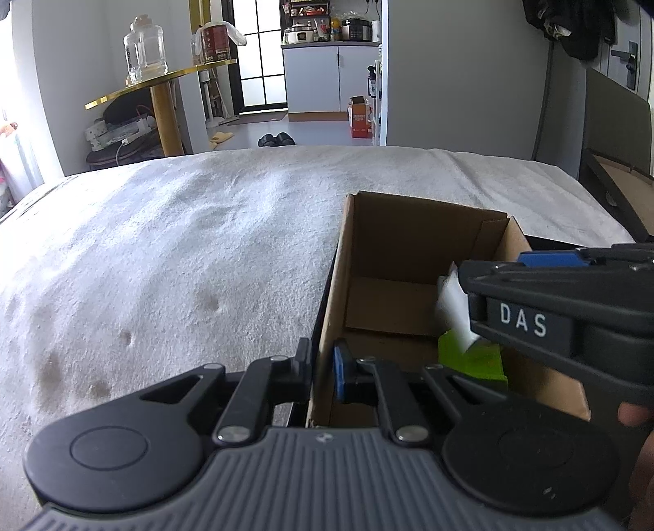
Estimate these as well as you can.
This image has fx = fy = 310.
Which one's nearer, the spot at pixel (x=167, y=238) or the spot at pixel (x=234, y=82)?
The nearer one is the spot at pixel (x=167, y=238).

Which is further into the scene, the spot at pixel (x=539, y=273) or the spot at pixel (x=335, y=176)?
The spot at pixel (x=335, y=176) lies farther out.

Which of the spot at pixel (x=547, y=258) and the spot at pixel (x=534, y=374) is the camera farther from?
The spot at pixel (x=534, y=374) is the more distant one.

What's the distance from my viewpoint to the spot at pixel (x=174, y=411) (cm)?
About 6.2 cm.

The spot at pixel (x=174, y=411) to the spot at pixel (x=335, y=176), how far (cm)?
roughly 48.5 cm

